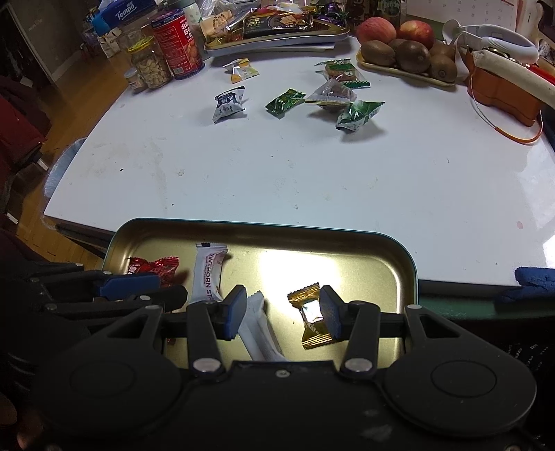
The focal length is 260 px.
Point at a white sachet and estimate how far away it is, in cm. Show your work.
Location: (258, 326)
Edge pixels: (240, 338), (271, 326)
Span in the image = sqrt((271 - 240)^2 + (338 - 326)^2) = 33 px
Real span ≈ 2.7 cm
Depth = focal length * real span / span in the image = 260 * 2.7 / 33 = 21.3 cm
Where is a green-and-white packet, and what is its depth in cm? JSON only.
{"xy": [359, 115], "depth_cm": 28.8}
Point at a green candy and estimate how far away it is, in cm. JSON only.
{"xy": [284, 102], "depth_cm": 34.6}
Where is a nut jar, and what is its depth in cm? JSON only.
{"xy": [149, 62], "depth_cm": 41.7}
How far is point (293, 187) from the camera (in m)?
0.29
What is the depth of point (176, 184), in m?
0.32
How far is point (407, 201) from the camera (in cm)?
25.8
